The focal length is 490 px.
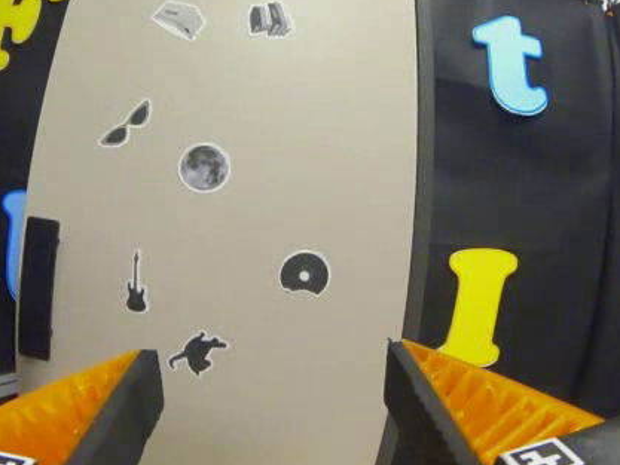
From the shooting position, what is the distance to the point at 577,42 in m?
0.83

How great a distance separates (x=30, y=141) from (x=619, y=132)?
3.815ft

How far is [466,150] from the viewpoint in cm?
81.1

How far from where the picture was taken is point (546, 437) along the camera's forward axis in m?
0.09

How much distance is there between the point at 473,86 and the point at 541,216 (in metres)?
0.30

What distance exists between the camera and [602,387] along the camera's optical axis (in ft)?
2.54

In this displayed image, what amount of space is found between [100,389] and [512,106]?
2.861 feet

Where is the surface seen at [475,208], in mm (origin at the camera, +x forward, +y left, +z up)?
(812, -292, 37)

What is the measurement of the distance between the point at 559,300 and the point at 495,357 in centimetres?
17.0

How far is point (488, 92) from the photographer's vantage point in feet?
2.67

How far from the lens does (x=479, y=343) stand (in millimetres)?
814

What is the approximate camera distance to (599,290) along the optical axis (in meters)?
0.83

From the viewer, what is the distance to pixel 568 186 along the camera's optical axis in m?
0.82

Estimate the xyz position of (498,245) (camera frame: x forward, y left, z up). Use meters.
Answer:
(0.815, -0.338, -0.040)

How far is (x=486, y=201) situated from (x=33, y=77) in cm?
88.6

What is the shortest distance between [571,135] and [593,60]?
0.700ft

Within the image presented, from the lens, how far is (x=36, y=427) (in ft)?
0.30

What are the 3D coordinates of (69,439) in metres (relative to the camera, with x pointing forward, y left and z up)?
(0.093, 0.053, -0.059)
